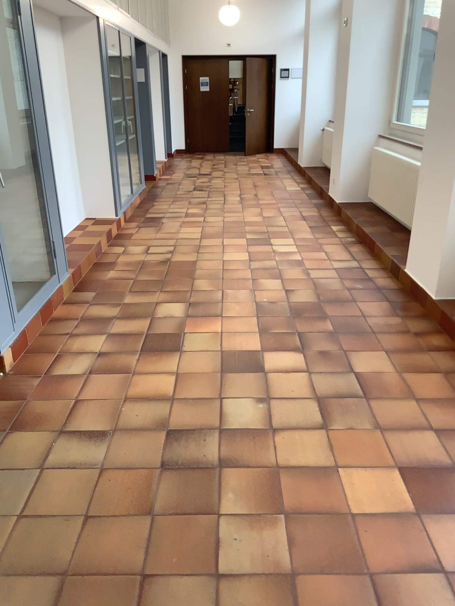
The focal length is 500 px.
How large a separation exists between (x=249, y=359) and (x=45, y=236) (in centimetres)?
187

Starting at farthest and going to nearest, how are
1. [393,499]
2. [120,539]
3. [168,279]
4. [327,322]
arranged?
[168,279] → [327,322] → [393,499] → [120,539]

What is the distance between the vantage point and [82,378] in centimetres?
276

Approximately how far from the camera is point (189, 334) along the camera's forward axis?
3260mm

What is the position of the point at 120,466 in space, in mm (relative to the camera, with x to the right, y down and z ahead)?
(-445, 716, 2115)

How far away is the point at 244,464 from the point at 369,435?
0.61 metres

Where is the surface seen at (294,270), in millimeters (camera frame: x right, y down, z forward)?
(588, -231, 4387)

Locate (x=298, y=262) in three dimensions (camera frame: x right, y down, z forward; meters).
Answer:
(0.65, -0.30, 4.55)

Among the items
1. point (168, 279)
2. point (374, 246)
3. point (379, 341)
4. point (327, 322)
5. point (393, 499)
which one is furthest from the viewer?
point (374, 246)

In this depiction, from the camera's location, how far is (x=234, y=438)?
2289 millimetres

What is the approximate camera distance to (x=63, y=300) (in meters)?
3.78

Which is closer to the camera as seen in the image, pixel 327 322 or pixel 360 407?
pixel 360 407

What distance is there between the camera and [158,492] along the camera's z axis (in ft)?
6.49

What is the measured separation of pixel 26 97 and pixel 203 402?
7.89ft

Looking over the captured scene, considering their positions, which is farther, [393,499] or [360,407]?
[360,407]

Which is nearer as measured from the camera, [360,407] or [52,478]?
[52,478]

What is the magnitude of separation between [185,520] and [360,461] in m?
0.79

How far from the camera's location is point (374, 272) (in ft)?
14.2

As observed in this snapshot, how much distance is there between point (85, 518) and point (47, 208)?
2.45 metres

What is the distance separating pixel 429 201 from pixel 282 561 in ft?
9.19

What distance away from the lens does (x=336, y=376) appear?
278 centimetres

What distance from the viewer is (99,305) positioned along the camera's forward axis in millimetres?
3695

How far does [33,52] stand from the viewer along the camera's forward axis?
3.31 metres
